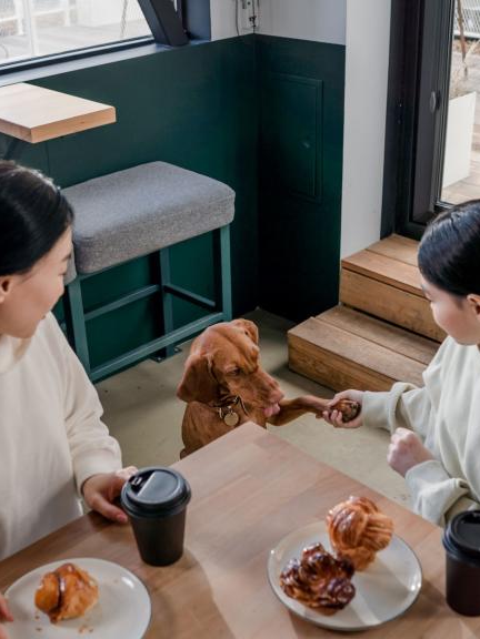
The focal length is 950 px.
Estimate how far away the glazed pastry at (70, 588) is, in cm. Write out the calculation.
Opposite edges: (45, 614), (87, 572)
Physical size ≈ 7.6 cm
Apparent size = √((87 - 45)² + (614 - 572)²) = 59 px
Depth = focal length × physical size / apparent size = 950 × 7.6 / 59 = 122.4 cm
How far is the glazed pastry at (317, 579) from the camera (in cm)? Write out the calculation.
Opposite edges: (289, 561), (350, 603)
Physical size ≈ 9.3 cm
Apparent size = √((350 - 289)² + (603 - 561)²) = 74 px
Depth = focal length × physical size / apparent size = 950 × 9.3 / 74 = 119.4 cm
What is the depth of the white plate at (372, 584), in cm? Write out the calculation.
Opposite edges: (267, 576), (422, 576)
Physical size ≈ 20.2 cm
Apparent size = 422 - 267 = 155 px
Depth = focal length × physical size / apparent size = 950 × 20.2 / 155 = 123.8 cm
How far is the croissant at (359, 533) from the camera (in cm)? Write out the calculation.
Opposite edges: (333, 506), (380, 552)
Physical size ≈ 8.7 cm
Apparent size = √((380 - 333)² + (552 - 506)²) = 66 px
Depth = focal length × physical size / apparent size = 950 × 8.7 / 66 = 125.2 cm
